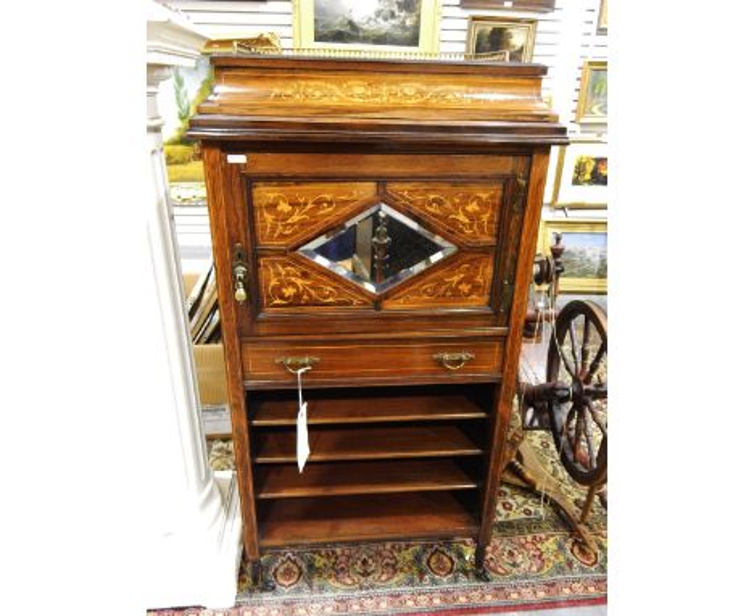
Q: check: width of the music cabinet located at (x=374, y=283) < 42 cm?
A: No
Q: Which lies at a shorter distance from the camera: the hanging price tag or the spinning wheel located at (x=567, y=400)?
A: The hanging price tag
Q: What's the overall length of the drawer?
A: 52.5 cm
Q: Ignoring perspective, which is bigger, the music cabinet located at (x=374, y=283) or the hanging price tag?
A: The music cabinet
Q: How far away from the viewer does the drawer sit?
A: 117.8 cm
